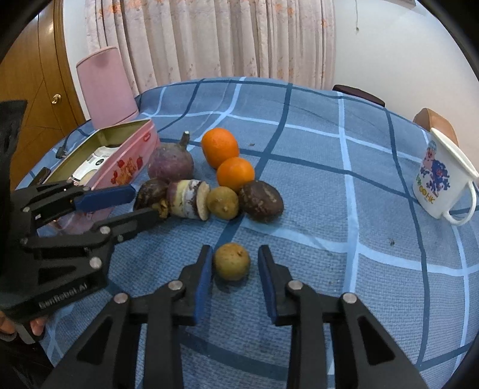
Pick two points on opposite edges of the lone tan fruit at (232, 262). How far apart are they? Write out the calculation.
Real span ≈ 2.6 cm
Opposite edges: (232, 242), (232, 282)
Span in pixels = 282 − 242 = 40 px
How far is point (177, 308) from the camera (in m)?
0.065
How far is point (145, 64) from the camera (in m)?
0.723
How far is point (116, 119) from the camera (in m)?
0.355
